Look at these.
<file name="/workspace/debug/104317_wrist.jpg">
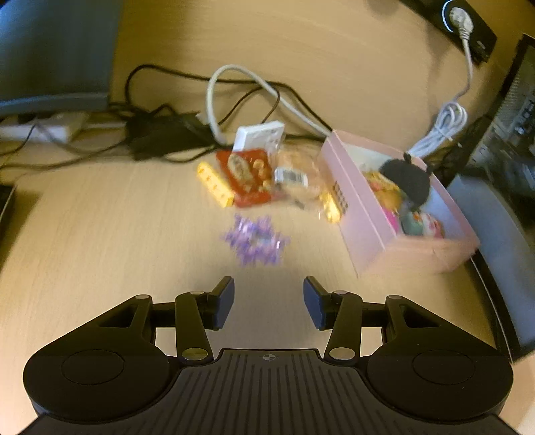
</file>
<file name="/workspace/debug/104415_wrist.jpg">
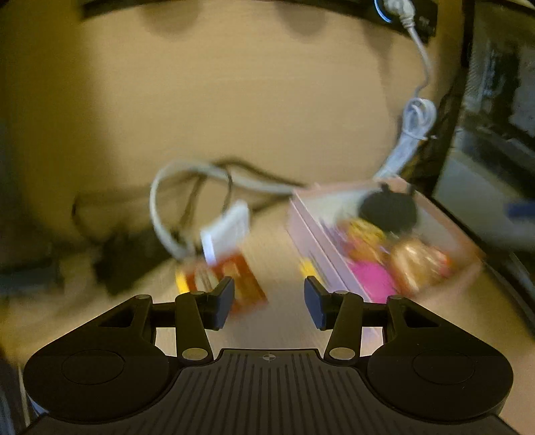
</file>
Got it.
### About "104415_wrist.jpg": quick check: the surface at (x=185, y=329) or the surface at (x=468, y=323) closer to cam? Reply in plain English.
Of the two, the surface at (x=185, y=329) and the surface at (x=468, y=323), the one nearest the camera is the surface at (x=185, y=329).

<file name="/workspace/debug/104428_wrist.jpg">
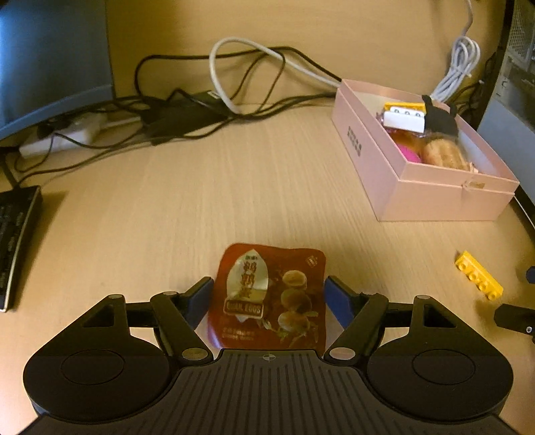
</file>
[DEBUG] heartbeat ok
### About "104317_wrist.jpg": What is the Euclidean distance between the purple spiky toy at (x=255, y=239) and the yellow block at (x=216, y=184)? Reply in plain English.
The direct distance between the purple spiky toy at (x=255, y=239) and the yellow block at (x=216, y=184) works out to 7.4 cm.

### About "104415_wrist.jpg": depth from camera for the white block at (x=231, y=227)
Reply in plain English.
Along the camera's viewing axis, the white block at (x=231, y=227) is 28.9 cm out.

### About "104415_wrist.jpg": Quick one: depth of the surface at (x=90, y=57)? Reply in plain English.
Judging by eye, the surface at (x=90, y=57) is 16.8 cm from the camera.

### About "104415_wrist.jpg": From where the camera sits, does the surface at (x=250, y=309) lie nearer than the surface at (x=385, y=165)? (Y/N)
Y

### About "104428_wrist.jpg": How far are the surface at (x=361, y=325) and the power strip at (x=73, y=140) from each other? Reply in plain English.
A string stretched from the surface at (x=361, y=325) to the power strip at (x=73, y=140) would measure 37.7 cm.

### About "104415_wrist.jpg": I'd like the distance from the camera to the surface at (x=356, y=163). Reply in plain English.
The distance from the camera to the surface at (x=356, y=163) comes out to 38.4 cm.

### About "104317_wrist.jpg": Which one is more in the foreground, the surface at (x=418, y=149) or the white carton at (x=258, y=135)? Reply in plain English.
Between the white carton at (x=258, y=135) and the surface at (x=418, y=149), the nearer to the camera turns out to be the white carton at (x=258, y=135).

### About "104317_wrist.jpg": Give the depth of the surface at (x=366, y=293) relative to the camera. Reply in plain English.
The surface at (x=366, y=293) sits 23.8 cm from the camera.

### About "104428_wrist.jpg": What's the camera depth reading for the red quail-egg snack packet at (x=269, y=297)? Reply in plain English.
Measured from the camera, the red quail-egg snack packet at (x=269, y=297) is 14.2 cm away.

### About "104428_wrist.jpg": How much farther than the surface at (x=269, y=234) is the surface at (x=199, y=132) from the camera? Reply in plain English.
The difference in camera distance, the surface at (x=199, y=132) minus the surface at (x=269, y=234), is 8.7 cm.

